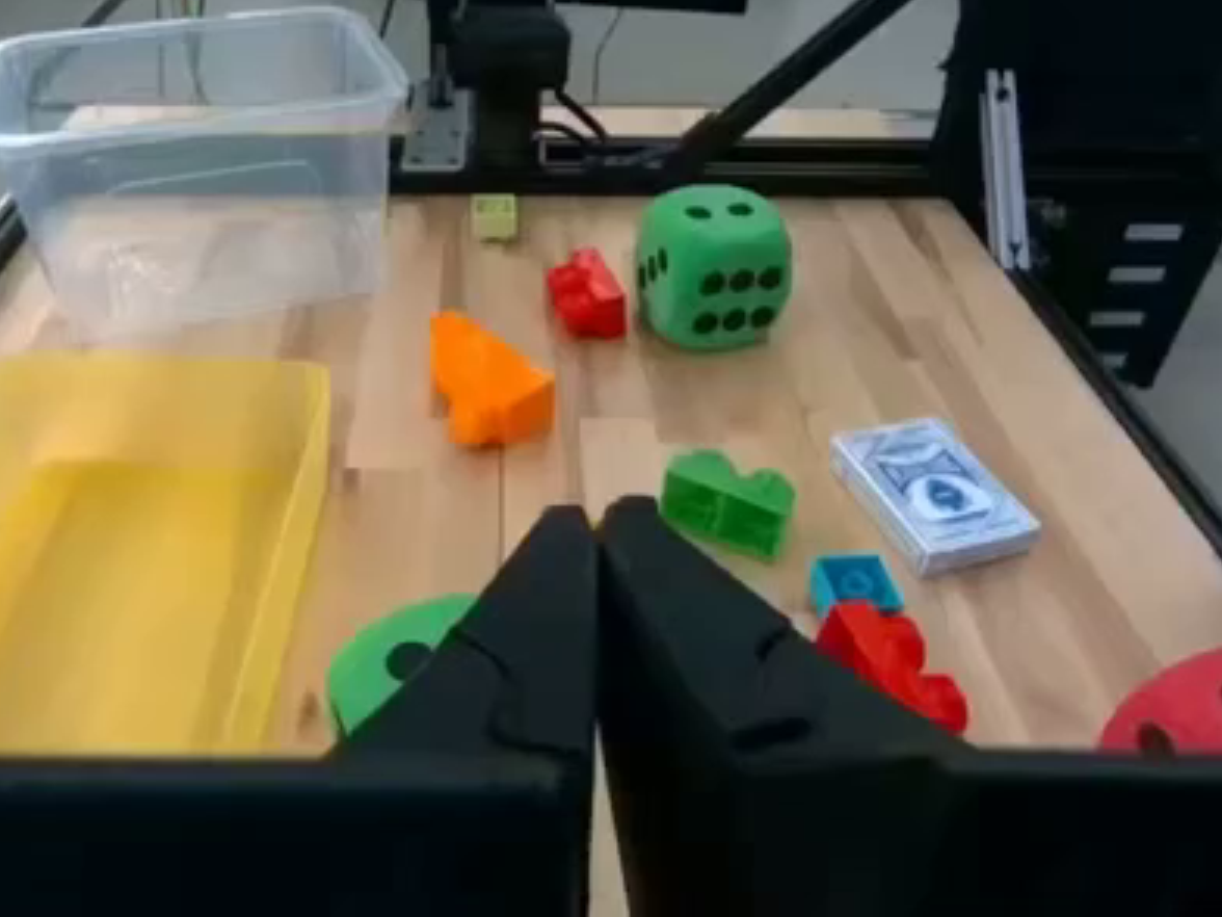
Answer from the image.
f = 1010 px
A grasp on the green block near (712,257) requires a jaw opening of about 9 centimeters.
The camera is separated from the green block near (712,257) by 60 centimeters.
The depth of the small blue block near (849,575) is 47 centimeters.
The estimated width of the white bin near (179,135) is 22 centimeters.
